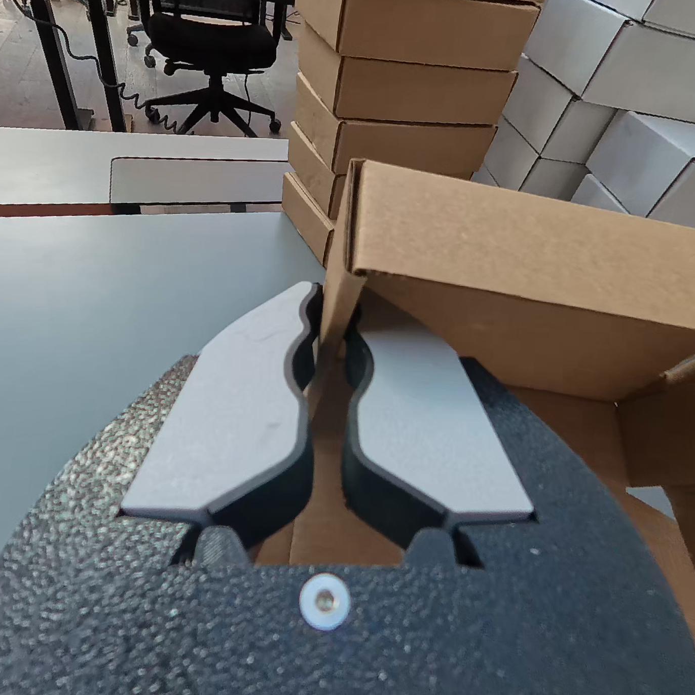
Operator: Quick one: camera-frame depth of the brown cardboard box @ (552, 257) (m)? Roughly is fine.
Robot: 0.09
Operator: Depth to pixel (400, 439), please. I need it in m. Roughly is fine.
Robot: 0.08
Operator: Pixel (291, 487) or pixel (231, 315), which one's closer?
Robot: pixel (291, 487)
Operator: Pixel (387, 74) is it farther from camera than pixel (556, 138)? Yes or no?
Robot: No
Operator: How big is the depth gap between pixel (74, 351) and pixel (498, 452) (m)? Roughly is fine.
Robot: 0.19
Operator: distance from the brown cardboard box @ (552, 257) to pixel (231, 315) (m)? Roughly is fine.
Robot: 0.27
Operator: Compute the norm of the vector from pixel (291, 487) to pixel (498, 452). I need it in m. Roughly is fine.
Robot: 0.04
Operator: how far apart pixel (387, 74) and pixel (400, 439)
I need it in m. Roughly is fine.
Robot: 0.30
